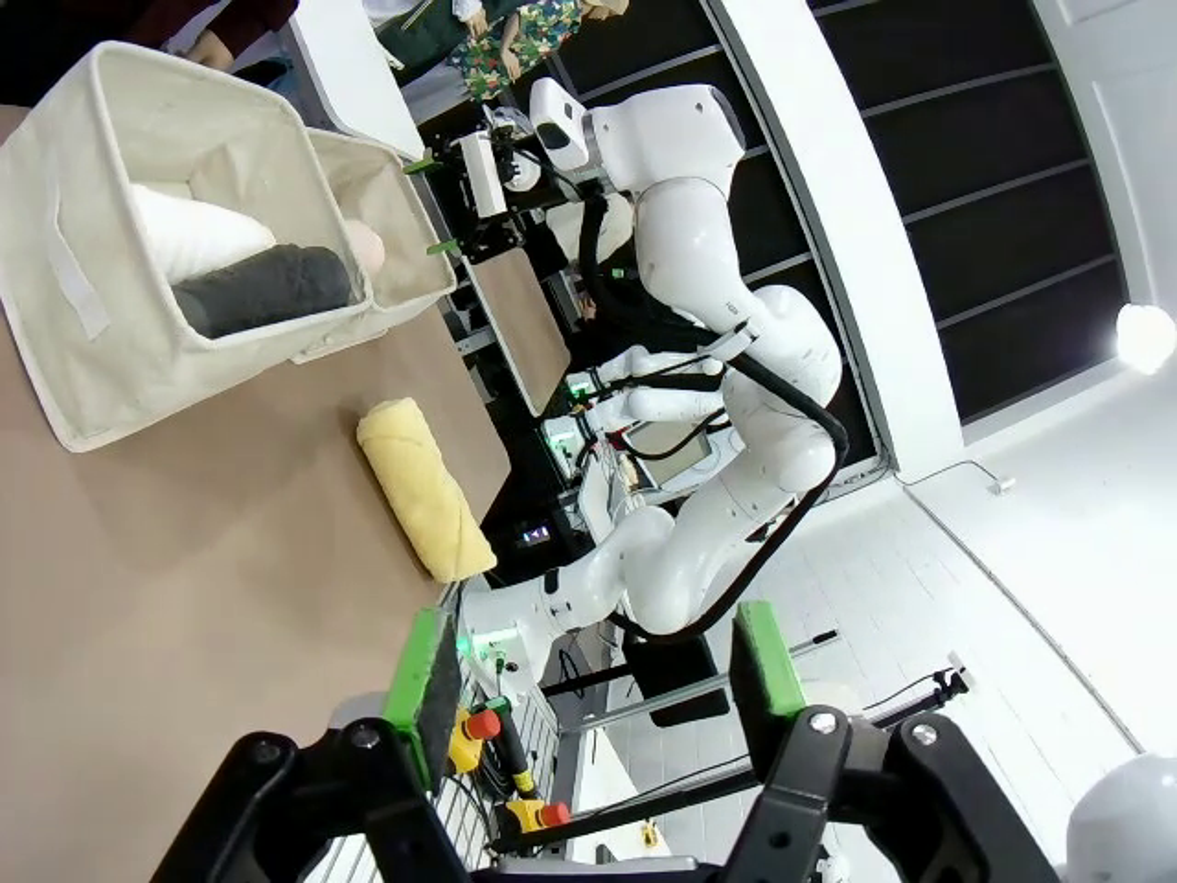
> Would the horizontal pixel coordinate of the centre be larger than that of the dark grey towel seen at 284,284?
yes
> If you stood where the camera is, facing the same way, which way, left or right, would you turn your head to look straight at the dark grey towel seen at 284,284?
left
